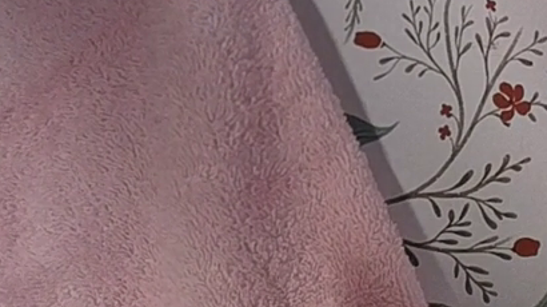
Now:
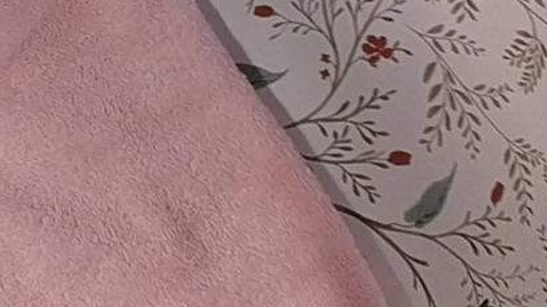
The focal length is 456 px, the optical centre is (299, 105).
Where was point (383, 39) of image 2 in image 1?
[519, 89]
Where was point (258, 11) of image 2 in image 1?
[360, 39]
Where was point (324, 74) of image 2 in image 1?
[444, 132]
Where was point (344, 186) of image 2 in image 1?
[456, 281]
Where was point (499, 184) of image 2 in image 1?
out of view
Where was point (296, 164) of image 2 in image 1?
[398, 252]
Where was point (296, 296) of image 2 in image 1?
out of view
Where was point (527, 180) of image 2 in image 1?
out of view
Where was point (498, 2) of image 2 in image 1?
out of view
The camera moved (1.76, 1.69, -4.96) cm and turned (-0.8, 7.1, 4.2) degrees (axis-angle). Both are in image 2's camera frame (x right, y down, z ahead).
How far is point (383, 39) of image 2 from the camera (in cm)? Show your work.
Match in image 1: (519, 89)
Lens distortion: too large to triangulate
Depth by eye ≈ 19.4 cm
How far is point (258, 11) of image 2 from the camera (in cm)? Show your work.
Match in image 1: (360, 39)
Lens distortion: small
Without the rotation = (360, 39) rotated by (0.8, -7.1, -4.2) degrees = (298, 31)
Disparity in x = 298 − 258 = 40 px
Pixels from centre = 298 − 299 = -1 px
Depth = (focal length × move right − pixels from centre × move ahead) / disparity = (456 × 1.76 − (-1) × (-4.96)) / 40 = (802.56 − 4.96) / 40 = 797.6 / 40 = 19.9 cm
